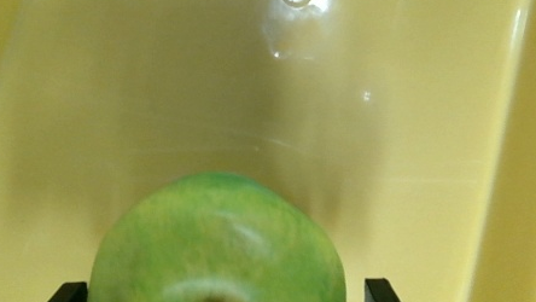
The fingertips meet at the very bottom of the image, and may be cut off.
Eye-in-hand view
Q: How much should the hand move in the plane perpendicular to the gripper's axis to point right at the tray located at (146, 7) in centimetres?
A: Left 3.5 centimetres, up 10.2 centimetres
Q: In the camera's picture, would you move the gripper up or down to point at the apple located at (219, 283)?
A: Up
Q: fingertips to the tray, forward component along the gripper's pointing direction only in centimetres?
A: 4.4 centimetres
